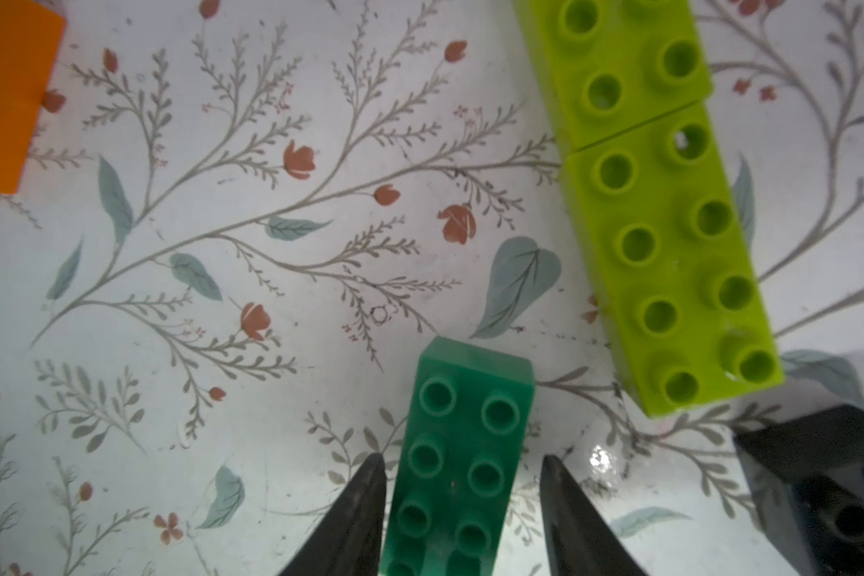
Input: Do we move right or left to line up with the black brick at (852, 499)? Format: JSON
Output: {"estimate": "right"}
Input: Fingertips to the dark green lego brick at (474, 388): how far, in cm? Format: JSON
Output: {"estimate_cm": 2.8}
